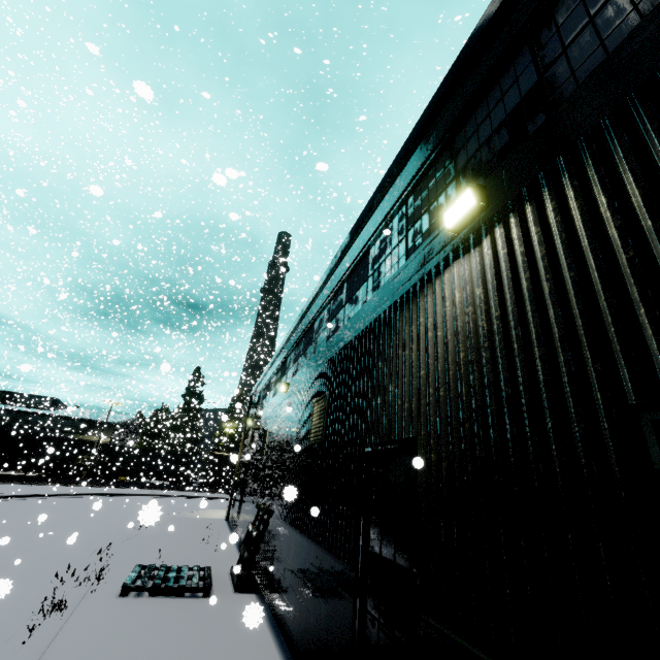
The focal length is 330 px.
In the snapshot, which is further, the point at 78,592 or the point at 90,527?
the point at 90,527

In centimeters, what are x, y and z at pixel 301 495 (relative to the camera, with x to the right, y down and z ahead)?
(-61, 354, 706)

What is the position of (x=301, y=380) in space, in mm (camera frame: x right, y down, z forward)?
(-822, 1449, 9562)

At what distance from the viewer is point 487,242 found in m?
3.19

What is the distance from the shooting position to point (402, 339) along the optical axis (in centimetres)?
436

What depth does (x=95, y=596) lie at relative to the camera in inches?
281

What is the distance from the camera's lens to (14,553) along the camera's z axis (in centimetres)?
1046

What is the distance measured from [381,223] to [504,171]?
316 centimetres

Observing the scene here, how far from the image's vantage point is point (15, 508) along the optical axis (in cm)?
1803

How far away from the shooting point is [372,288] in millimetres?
6215

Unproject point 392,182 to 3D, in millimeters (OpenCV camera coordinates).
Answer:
(1133, -2687, 5992)

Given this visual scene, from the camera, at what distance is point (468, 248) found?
3.45 m

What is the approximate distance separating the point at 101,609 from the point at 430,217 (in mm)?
9495

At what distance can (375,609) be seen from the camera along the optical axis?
3832 mm

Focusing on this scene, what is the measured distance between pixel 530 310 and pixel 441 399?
122cm

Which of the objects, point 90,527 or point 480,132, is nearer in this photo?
point 480,132

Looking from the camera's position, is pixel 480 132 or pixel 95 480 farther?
pixel 95 480

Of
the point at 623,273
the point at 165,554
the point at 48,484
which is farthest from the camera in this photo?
the point at 48,484

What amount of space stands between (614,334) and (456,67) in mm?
4224

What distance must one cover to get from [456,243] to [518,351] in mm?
1586

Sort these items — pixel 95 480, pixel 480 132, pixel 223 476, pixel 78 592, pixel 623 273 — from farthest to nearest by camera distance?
pixel 223 476, pixel 95 480, pixel 78 592, pixel 480 132, pixel 623 273

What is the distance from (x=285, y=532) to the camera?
25.0ft

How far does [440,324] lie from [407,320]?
75 centimetres
